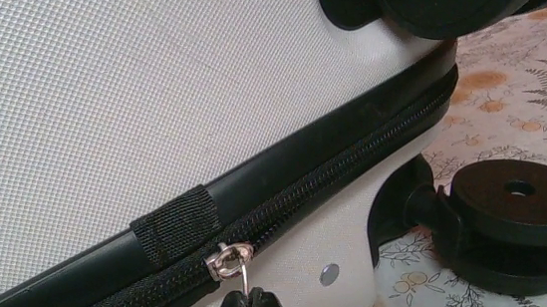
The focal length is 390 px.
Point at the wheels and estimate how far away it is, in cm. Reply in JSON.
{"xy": [512, 227], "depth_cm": 15.8}
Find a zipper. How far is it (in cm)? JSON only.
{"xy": [322, 187], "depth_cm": 13.2}
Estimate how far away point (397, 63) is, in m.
0.146
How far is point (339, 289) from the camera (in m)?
0.180
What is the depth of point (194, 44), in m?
0.105
